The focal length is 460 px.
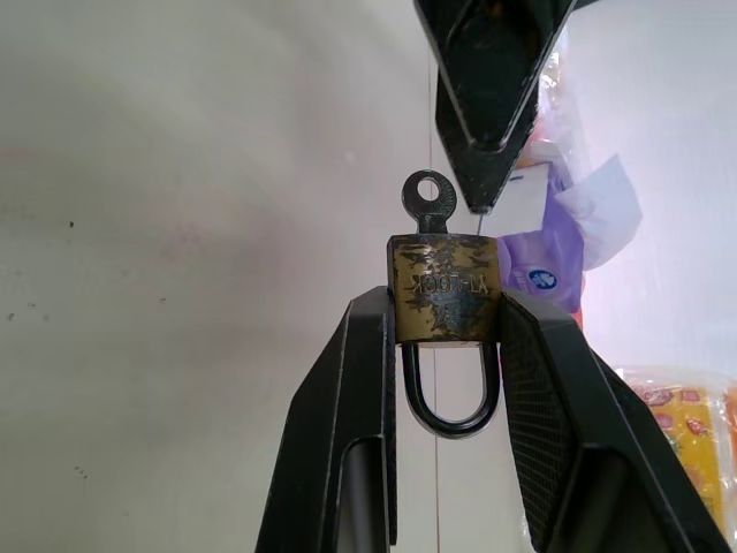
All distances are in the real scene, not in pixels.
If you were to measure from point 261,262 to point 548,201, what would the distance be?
0.243m

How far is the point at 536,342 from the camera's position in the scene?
72 mm

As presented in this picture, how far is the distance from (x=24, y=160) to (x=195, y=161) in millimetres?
57

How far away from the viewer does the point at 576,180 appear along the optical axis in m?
0.356

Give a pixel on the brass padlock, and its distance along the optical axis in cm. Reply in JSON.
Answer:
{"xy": [443, 288], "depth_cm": 9.5}

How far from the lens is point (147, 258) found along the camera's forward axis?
14.4 centimetres

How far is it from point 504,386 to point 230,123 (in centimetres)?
15.1

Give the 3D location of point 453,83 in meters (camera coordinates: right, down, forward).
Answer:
(0.018, -0.038, 0.090)

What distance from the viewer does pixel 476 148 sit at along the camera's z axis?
0.311ft

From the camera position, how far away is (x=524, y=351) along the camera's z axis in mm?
78

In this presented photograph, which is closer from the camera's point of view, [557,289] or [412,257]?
[412,257]

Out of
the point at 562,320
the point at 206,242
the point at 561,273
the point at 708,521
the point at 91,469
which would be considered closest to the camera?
the point at 708,521

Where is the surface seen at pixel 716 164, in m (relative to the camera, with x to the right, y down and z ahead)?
(0.423, -0.134, 0.540)

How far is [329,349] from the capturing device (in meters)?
0.074

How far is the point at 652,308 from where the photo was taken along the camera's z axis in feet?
1.828

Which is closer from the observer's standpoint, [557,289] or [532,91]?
[532,91]

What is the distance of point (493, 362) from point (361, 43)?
25.8 centimetres

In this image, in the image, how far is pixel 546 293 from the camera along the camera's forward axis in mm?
359
